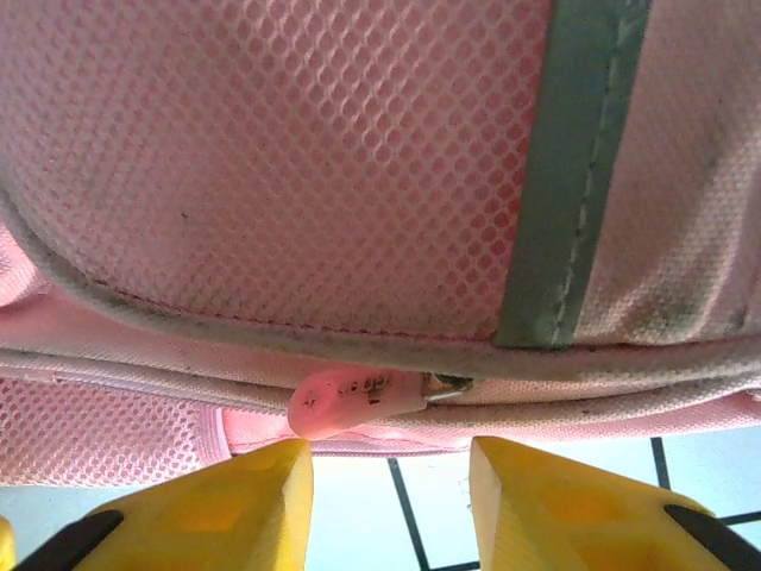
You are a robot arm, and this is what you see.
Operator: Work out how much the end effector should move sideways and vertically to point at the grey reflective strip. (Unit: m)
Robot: Correction is 0.022 meters to the right and 0.074 meters up.
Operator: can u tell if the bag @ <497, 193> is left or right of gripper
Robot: Going by the photo, right.
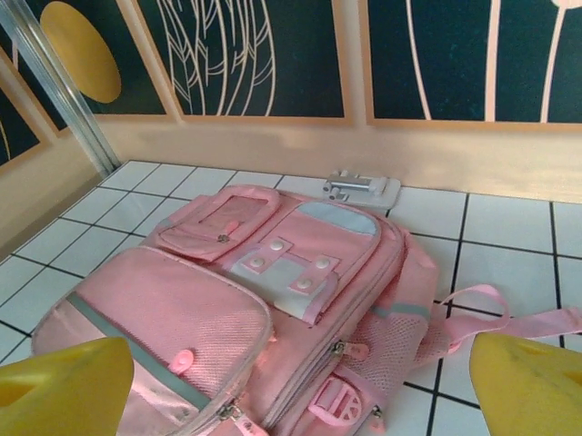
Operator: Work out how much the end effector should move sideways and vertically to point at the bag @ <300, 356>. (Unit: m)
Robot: Correction is 0.005 meters to the right and 0.156 meters down.
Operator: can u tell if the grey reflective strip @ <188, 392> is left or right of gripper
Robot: Going by the photo, left.
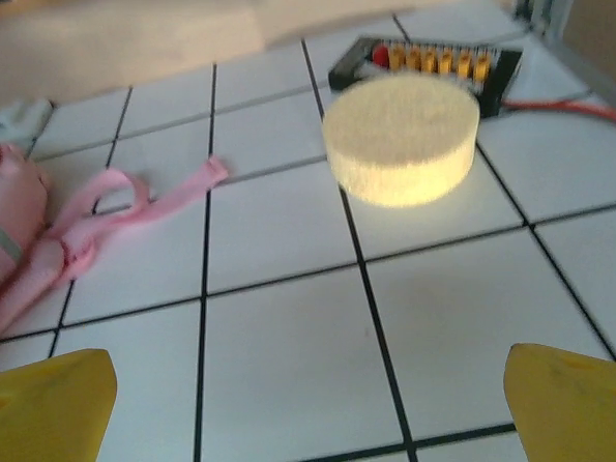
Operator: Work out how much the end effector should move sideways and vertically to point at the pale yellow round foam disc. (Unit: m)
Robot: Correction is 0.063 meters to the right and 0.004 meters up.
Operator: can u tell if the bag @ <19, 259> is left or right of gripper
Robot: Going by the photo, left.
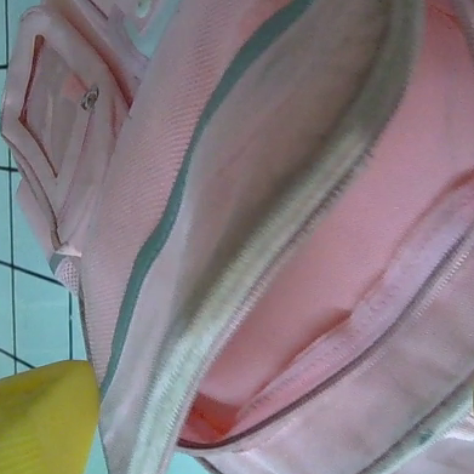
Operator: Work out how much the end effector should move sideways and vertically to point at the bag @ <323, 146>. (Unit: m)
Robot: Correction is 0.008 meters to the right and 0.040 meters up.
